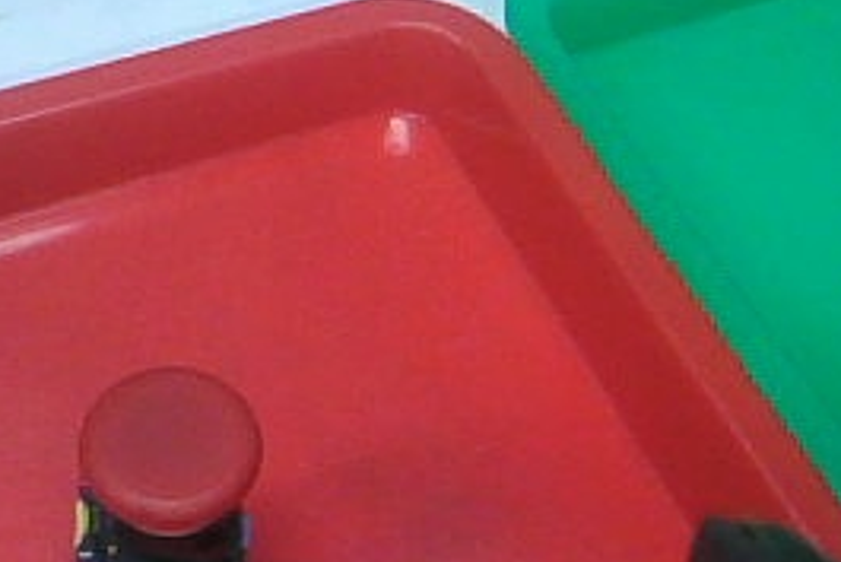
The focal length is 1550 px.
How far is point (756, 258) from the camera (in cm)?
46.9
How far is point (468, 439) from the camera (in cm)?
41.9
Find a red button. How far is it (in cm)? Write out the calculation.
Position in the image: (172, 439)
Opposite edges: (90, 410), (246, 488)
Apparent span = sqrt((246 - 90)^2 + (488 - 410)^2) = 174 px
Physical span: about 3.7 cm
Depth = focal length * physical span / apparent span = 1550 * 3.7 / 174 = 33.0 cm
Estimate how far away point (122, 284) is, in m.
0.441
